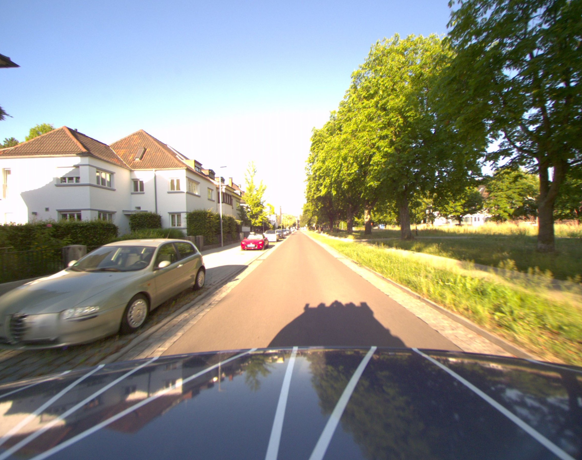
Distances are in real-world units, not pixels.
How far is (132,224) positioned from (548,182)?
23.6m

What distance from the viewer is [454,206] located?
46214 mm

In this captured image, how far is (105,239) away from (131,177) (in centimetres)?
1102

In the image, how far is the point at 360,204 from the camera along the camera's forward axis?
31602mm

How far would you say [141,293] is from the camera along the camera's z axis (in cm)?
391

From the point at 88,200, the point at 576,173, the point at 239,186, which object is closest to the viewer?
the point at 576,173

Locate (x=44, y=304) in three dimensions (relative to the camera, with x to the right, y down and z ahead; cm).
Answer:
(-329, 99, 317)

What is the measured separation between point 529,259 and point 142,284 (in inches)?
427

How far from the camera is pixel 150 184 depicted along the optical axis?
2036 cm

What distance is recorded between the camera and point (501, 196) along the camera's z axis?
34.3 meters

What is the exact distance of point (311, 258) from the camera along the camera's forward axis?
1301 cm

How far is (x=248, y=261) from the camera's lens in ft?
40.6

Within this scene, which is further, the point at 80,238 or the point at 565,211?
the point at 565,211

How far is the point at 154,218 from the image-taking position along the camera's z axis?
19082mm

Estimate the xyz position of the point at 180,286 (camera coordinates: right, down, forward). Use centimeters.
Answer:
(-245, 126, 518)

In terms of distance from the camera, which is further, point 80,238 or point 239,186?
point 239,186

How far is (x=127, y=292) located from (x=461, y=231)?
28.4m

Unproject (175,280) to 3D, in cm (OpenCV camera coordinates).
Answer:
(-246, 107, 500)

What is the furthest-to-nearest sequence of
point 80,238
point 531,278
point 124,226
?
point 124,226 → point 80,238 → point 531,278

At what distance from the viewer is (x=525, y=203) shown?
109 feet

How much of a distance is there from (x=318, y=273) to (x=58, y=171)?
1976 centimetres

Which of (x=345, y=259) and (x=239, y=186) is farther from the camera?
(x=239, y=186)

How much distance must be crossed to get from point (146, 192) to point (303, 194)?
24.3 metres
